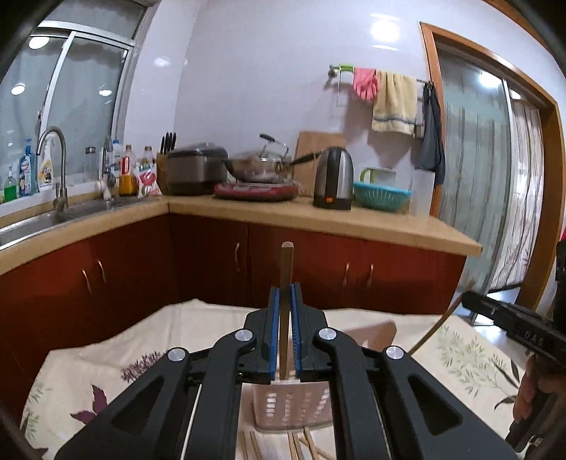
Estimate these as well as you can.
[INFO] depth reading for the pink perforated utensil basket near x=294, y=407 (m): 0.186
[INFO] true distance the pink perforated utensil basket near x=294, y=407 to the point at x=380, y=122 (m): 1.138
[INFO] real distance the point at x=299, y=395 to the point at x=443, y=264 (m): 0.609
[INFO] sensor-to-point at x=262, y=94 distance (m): 1.074
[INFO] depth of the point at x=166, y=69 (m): 1.015
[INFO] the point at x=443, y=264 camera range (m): 0.541
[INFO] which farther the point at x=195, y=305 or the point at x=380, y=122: point at x=380, y=122
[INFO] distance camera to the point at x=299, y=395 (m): 0.175
